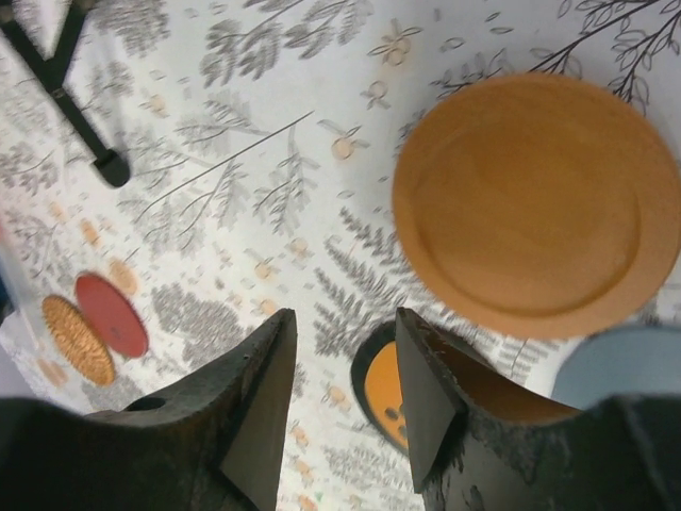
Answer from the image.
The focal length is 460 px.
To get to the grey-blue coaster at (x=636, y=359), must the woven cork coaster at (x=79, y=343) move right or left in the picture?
right
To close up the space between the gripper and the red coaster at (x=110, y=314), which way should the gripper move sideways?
left
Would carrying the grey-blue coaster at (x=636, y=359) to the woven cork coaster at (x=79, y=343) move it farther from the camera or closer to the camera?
farther
